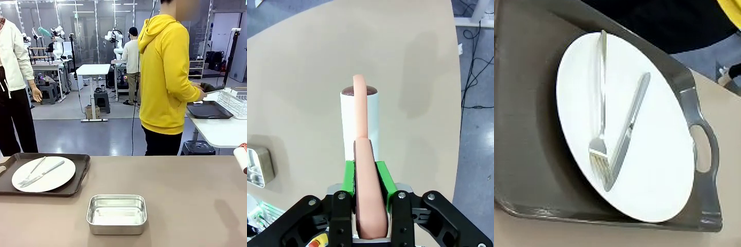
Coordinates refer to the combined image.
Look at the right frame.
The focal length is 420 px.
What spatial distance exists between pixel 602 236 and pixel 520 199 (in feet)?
0.364

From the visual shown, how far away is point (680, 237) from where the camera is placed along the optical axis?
555mm

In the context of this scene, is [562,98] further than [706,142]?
No

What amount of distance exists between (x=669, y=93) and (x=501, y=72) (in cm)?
28.2

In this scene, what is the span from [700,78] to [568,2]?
35.5cm

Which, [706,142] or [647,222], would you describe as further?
[706,142]

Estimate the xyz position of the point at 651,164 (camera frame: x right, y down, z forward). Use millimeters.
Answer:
(45, 54, 543)

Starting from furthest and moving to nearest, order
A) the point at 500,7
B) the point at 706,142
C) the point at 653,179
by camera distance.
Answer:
the point at 706,142, the point at 653,179, the point at 500,7

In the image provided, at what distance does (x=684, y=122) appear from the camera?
62.2 cm

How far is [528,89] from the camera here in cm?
44.7

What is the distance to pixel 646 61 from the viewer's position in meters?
0.607

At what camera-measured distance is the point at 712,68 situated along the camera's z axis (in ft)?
10.155

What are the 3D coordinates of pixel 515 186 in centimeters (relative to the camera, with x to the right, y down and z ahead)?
(-9.9, 5.8, 39.0)

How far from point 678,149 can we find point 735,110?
1.050 ft

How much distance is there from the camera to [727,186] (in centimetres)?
71.3

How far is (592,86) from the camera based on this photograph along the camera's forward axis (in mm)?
509

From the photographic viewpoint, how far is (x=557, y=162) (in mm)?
442

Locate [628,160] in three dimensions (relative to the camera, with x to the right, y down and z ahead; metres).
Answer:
(0.014, 0.045, 0.511)

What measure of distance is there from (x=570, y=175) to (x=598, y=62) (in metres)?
0.157

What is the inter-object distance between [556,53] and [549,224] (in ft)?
0.671

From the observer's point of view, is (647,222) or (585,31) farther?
(585,31)

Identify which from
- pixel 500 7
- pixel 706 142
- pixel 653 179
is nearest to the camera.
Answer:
pixel 500 7

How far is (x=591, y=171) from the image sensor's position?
45.1cm
